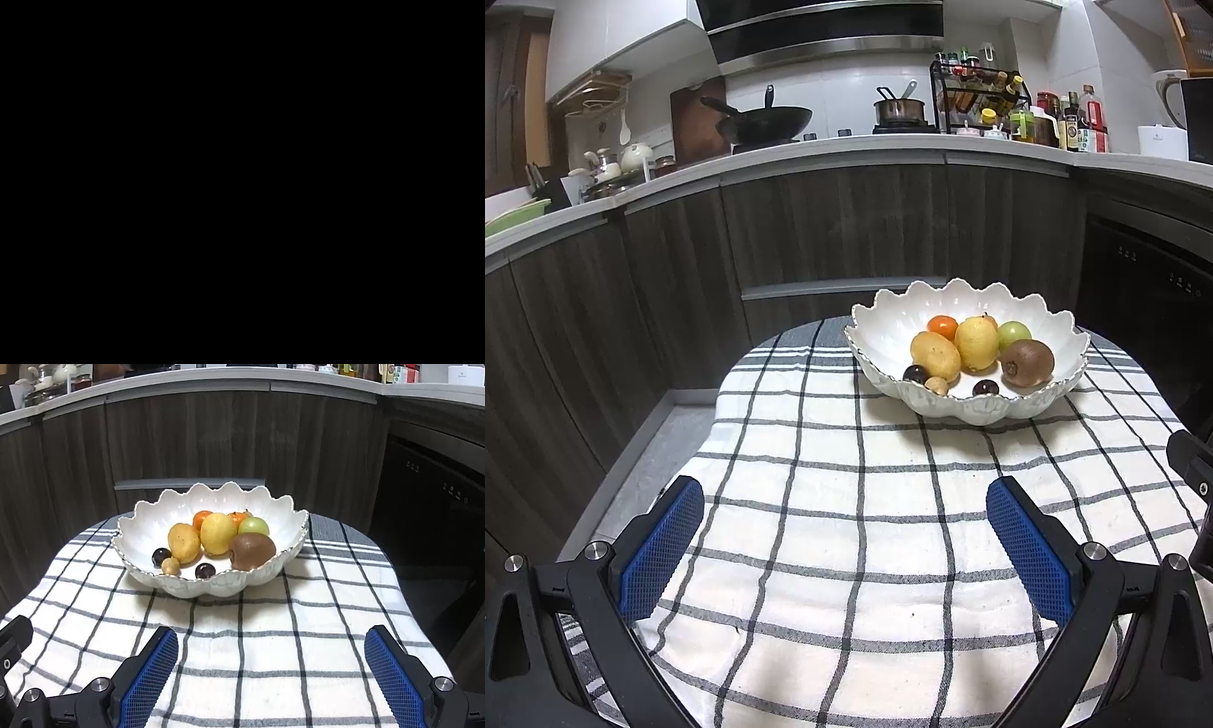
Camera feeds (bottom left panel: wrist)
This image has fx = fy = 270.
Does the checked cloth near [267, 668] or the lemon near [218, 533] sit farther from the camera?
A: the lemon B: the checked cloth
A
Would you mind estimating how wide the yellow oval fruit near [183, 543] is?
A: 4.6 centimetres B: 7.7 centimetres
A
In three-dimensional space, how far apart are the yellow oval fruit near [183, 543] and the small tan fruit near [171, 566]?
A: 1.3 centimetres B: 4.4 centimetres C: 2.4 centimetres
B
